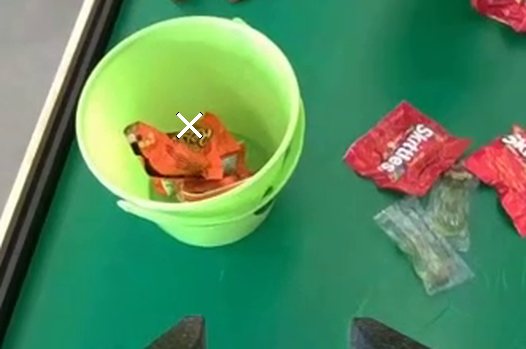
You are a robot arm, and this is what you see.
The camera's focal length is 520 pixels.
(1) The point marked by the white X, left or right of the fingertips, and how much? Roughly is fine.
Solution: Left 5 cm
